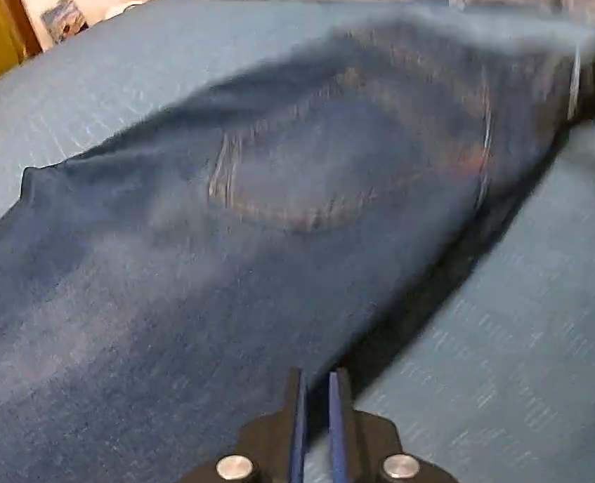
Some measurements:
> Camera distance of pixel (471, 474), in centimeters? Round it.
13 cm
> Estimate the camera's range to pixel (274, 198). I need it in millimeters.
250 mm
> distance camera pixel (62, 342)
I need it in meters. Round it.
0.21 m
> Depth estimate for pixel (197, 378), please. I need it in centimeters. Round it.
18 cm
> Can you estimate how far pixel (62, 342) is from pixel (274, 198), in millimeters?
148 mm
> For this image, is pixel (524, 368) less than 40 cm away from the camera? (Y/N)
Y
